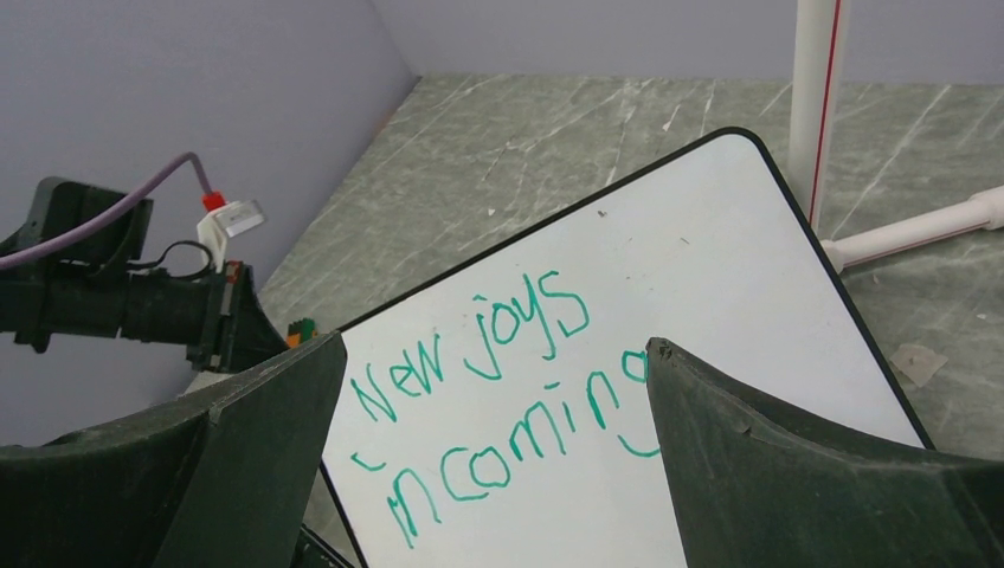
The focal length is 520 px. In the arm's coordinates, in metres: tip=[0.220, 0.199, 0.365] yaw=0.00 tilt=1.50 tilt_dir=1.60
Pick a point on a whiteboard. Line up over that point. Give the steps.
Whiteboard: pixel (493, 462)
Where the gripper would land: (676, 541)
Gap right in the picture ≈ -0.113 m
Gap up in the picture ≈ 0.046 m
Picture right, in the arm's axes = (cos(yaw), sin(yaw)) = (cos(0.00), sin(0.00)) = (1.000, 0.000)
Picture up, in the arm's axes = (-sin(yaw), cos(yaw)) = (0.000, 1.000)
Move = gap right · picture right + gap up · picture up = -0.113 · (1.000, 0.000) + 0.046 · (0.000, 1.000) = (-0.113, 0.046) m
Goal = tip + move = (0.220, 0.199) + (-0.113, 0.046) = (0.107, 0.245) m
Length of the move = √((-0.113)² + 0.046²) = 0.122 m
Lined up before moving (within 0.02 m)? 0.122 ≥ 0.02, so no
